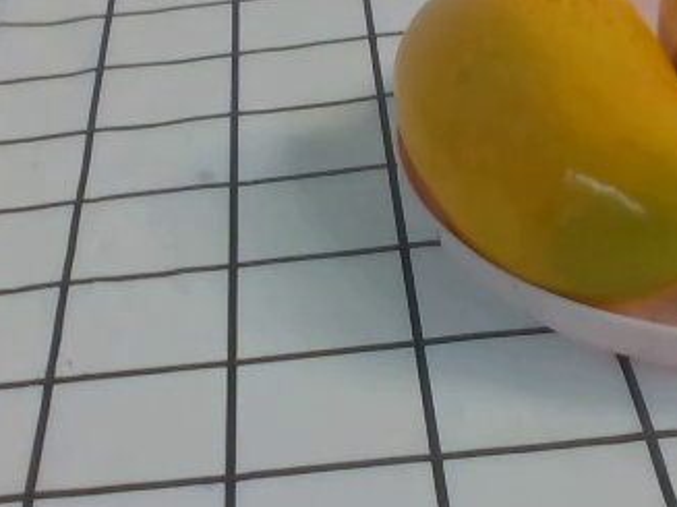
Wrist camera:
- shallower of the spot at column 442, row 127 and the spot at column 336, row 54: The spot at column 442, row 127.
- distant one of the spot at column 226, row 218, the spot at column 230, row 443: The spot at column 226, row 218.
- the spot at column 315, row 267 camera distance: 34.5 centimetres.
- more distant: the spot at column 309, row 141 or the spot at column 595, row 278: The spot at column 309, row 141.
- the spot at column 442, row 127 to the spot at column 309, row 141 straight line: 9.1 centimetres.
